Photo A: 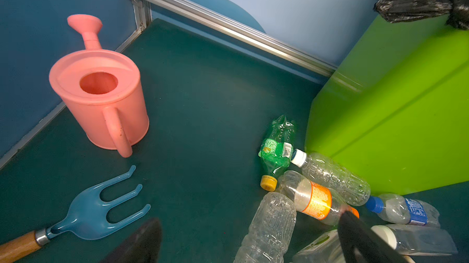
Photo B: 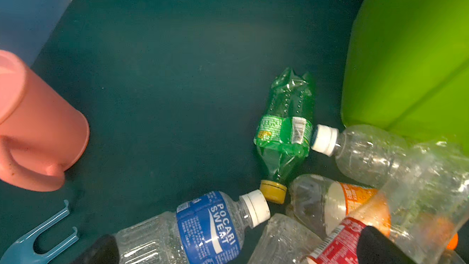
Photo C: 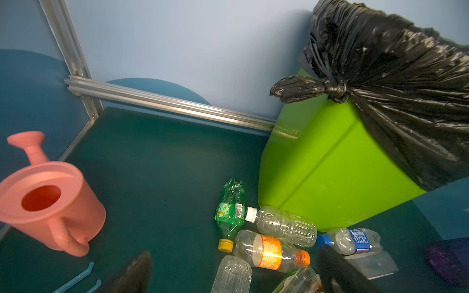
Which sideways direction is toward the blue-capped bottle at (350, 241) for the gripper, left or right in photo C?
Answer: right
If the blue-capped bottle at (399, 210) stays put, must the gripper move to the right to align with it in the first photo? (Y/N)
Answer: Y
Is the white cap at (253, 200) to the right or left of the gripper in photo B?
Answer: right
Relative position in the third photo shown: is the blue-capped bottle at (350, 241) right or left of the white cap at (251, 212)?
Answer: right
